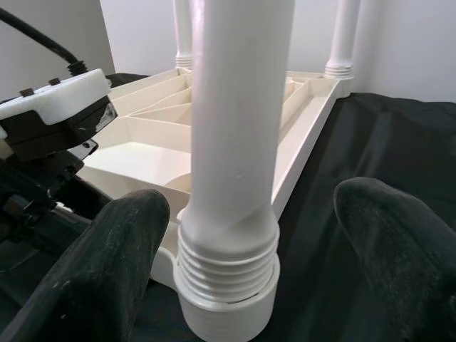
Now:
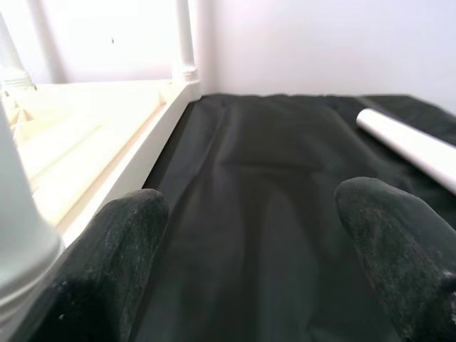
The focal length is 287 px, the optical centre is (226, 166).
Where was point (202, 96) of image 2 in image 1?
[351, 94]
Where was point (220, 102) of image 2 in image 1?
[372, 103]
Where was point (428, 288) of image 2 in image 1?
on the gripper
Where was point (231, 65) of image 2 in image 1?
[391, 63]
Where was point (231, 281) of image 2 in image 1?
hidden
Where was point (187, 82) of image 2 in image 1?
[340, 78]
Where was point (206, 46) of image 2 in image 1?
[366, 41]
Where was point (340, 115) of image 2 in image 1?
out of view
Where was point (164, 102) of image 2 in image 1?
[312, 96]
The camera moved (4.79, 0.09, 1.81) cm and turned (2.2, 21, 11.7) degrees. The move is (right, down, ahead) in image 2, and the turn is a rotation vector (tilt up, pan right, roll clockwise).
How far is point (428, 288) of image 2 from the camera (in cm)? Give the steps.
Match in image 1: it moves with the camera, so can't triangulate
Estimated depth ≈ 5.8 cm
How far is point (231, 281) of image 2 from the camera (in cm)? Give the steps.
Match in image 1: hidden, so can't triangulate
Estimated depth ≈ 19.3 cm
